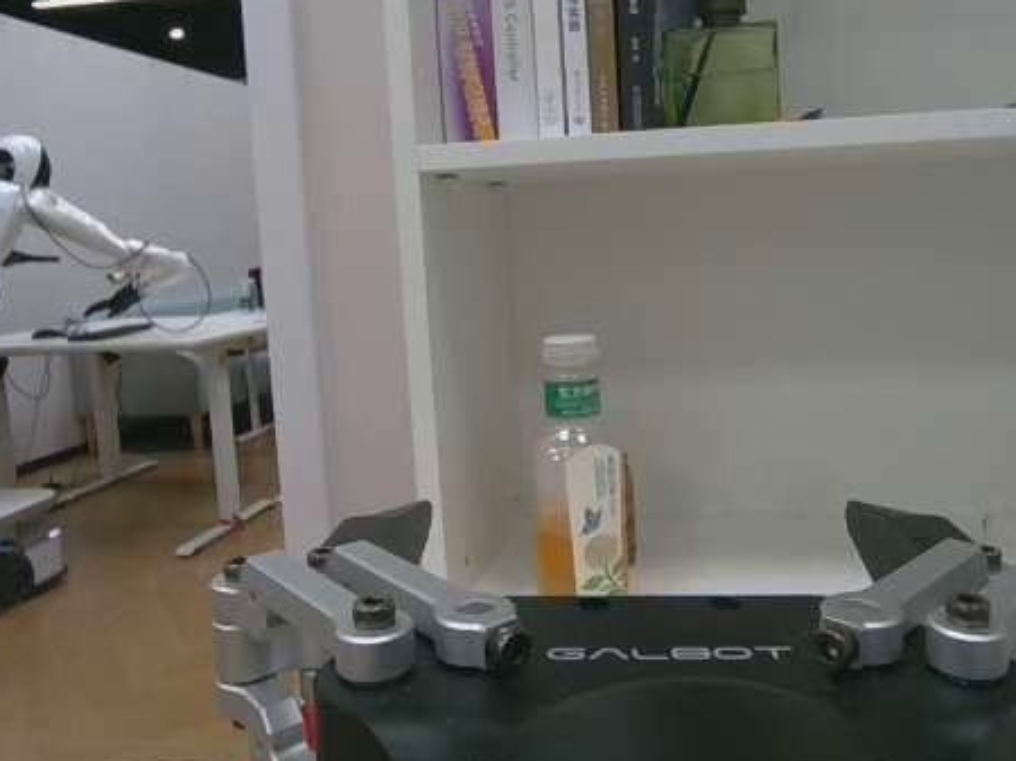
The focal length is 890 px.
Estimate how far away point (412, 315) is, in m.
0.63
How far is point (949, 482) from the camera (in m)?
0.82
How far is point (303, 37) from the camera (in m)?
0.89
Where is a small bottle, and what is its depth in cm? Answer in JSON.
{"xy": [583, 511], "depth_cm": 63.5}
